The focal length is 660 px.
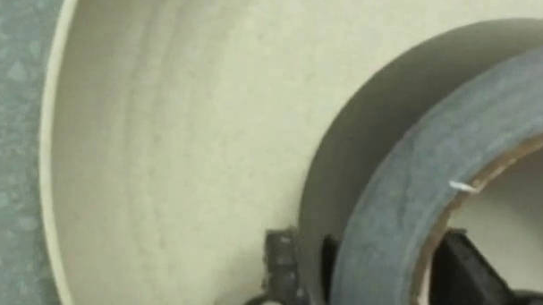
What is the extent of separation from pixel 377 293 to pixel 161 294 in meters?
0.070

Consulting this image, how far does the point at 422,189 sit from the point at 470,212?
0.067 m

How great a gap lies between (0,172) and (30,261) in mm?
29

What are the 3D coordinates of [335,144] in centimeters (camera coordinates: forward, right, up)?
(17.2, 1.7, 0.2)

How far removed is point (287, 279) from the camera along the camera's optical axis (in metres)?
0.139

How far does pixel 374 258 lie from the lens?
5.46 inches

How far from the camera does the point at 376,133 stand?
0.493ft

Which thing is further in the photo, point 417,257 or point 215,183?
point 215,183

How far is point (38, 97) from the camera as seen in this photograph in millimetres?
181

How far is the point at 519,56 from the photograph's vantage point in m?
0.133

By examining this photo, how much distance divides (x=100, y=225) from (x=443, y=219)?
8.7 cm

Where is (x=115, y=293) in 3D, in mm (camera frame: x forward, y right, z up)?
(175, -42, -38)

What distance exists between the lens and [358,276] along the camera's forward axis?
14.0 cm

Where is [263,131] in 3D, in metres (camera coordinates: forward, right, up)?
(0.185, -0.002, 0.006)

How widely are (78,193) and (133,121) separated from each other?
24 mm

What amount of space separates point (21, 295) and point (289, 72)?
0.105 metres

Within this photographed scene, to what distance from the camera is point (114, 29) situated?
160 millimetres

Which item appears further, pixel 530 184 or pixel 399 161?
pixel 530 184

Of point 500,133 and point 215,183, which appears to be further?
point 215,183

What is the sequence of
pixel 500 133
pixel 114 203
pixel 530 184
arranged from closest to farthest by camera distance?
pixel 500 133 → pixel 114 203 → pixel 530 184

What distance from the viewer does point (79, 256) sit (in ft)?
0.541

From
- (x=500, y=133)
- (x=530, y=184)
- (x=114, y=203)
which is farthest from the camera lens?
(x=530, y=184)

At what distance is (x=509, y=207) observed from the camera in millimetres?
197
